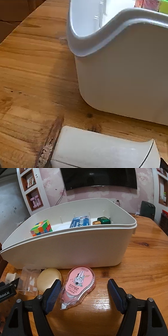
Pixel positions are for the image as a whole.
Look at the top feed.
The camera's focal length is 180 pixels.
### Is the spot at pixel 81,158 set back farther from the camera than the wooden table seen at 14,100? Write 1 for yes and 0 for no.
0

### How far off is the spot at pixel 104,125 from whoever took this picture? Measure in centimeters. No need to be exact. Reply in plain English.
The distance between the lens and the spot at pixel 104,125 is 12 centimeters.

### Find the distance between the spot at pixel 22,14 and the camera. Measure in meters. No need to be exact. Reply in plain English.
The range from the camera to the spot at pixel 22,14 is 0.93 meters.

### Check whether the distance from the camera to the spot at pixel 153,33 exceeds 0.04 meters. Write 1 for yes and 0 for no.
1

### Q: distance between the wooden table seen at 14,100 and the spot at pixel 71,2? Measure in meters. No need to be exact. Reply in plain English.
The direct distance between the wooden table seen at 14,100 and the spot at pixel 71,2 works out to 0.09 meters.

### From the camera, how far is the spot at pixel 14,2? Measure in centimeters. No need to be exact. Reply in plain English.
The camera sees the spot at pixel 14,2 at a depth of 87 centimeters.

